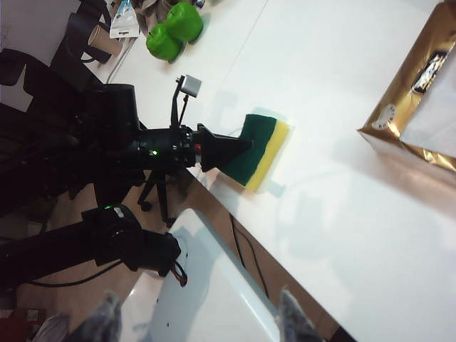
A curtain is lowered over the photo from its top edge. Which of the pack or the sponge gets covered first?
A) the pack
B) the sponge
Answer:
A
Looking from the camera, on which side of the sponge would you find the pack, left or right?
A) left
B) right
Answer:
B
Suppose the picture is rotated 360 degrees. Which side of the gripper would the pack then be on, right or left?
A) right
B) left
Answer:
A
First claim: the sponge is nearer the camera than the pack. Second claim: the pack is nearer the camera than the sponge. Which is true, the first claim or the second claim?
A) the first claim
B) the second claim
Answer:
B
Assuming the pack and the sponge were identical in real size, which would cover more pixels, the pack or the sponge?
A) the pack
B) the sponge
Answer:
A
